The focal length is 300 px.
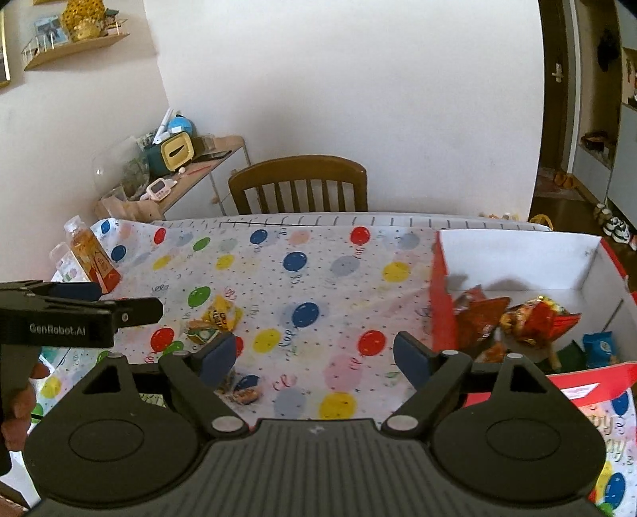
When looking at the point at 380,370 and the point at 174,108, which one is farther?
the point at 174,108

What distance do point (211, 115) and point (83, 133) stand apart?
0.59 m

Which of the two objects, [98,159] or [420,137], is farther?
[420,137]

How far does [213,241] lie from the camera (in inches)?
24.64

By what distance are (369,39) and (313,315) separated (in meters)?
0.99

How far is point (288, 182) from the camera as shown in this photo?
3.096 ft

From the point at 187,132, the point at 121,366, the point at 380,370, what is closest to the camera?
the point at 121,366

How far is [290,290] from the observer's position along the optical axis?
1.543 feet

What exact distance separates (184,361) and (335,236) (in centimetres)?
48.9

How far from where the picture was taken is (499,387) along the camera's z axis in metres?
0.06

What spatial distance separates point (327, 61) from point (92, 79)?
2.954 ft

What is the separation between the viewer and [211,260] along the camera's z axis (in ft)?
1.89

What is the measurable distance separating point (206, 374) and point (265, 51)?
1218 mm

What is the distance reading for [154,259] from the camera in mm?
617

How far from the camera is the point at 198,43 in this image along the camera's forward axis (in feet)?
3.04

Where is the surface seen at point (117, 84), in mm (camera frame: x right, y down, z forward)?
(-787, -719, 819)

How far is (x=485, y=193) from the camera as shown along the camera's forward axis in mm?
1103

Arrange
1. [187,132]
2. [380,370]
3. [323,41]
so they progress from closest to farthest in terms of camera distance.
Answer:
[380,370] < [323,41] < [187,132]

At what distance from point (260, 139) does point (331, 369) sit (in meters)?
1.11

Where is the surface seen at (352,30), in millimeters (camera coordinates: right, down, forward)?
(133, -844, 818)

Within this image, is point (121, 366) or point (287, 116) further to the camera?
point (287, 116)

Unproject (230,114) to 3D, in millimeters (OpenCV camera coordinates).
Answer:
(-368, -657, 1138)

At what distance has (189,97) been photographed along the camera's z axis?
1105 millimetres
